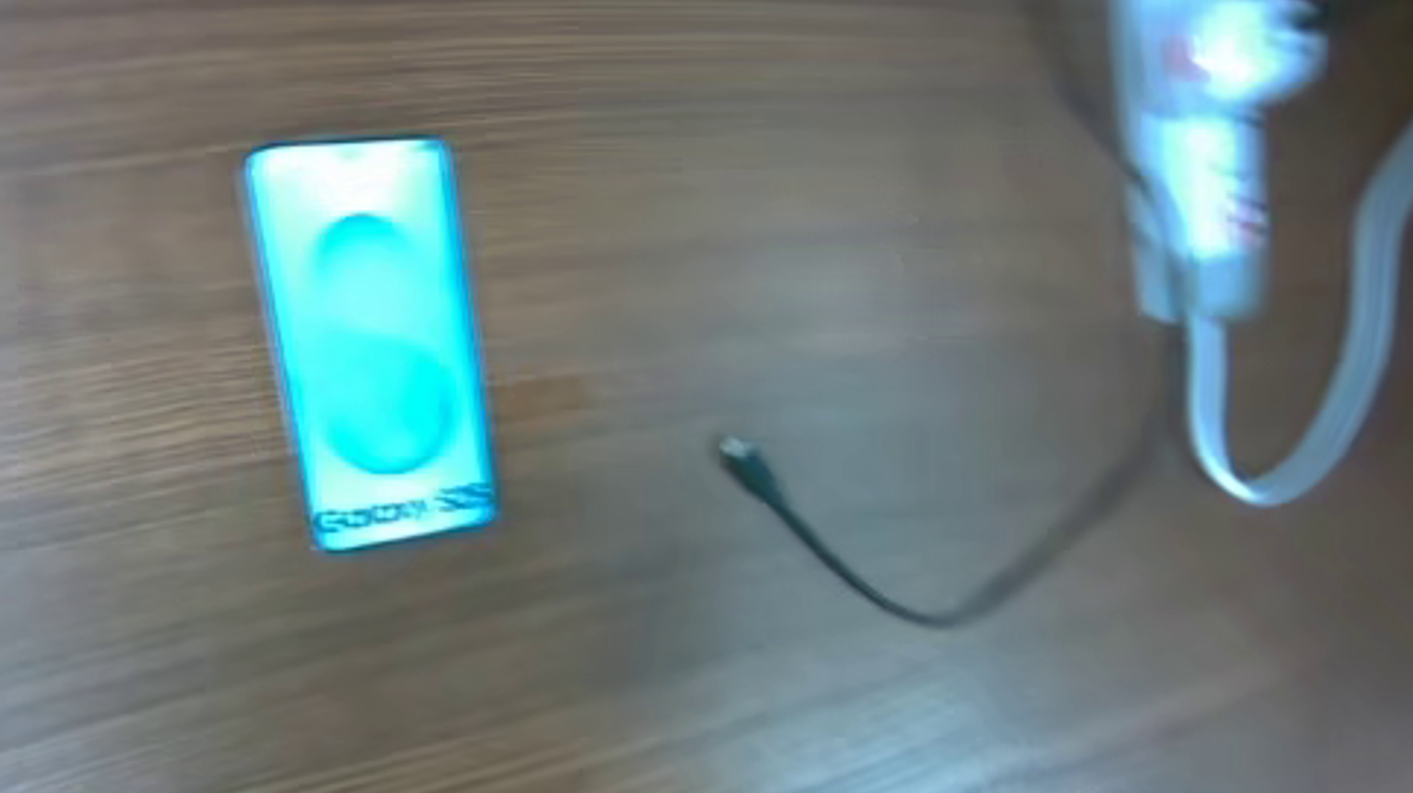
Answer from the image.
The span of the phone at pixel [367, 305] from edge to edge is 3 inches.
End to end, the phone at pixel [367, 305] spans about 6 inches.
The scene depth at the phone at pixel [367, 305] is 14 inches.
